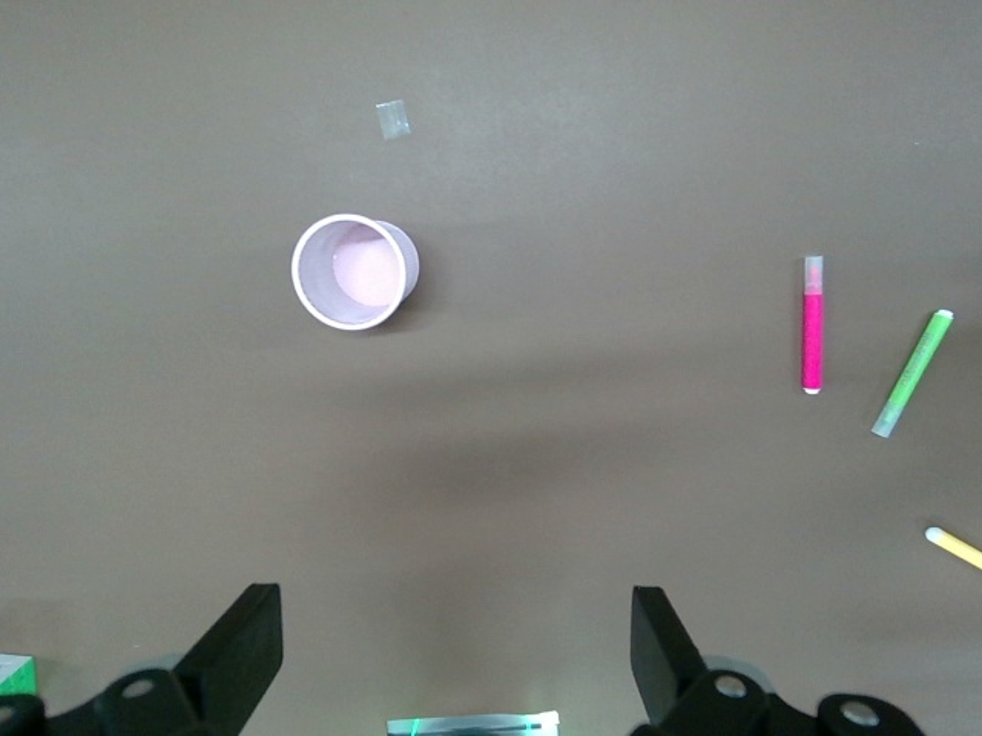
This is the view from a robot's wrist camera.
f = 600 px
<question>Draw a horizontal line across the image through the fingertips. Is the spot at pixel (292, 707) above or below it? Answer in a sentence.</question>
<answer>In the image, the spot at pixel (292, 707) is below the fingertips.</answer>
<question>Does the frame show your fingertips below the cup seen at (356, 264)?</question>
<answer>Yes.</answer>
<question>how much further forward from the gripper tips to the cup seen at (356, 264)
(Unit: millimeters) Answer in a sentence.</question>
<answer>The along-axis distance from the fingertips to the cup seen at (356, 264) works out to 400 millimeters.</answer>
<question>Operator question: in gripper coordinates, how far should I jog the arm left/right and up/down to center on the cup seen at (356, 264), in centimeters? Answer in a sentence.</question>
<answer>The in-plane displacement from the gripper axis to the cup seen at (356, 264) amounts to 11.9 centimeters to the left and 13.0 centimeters up.</answer>
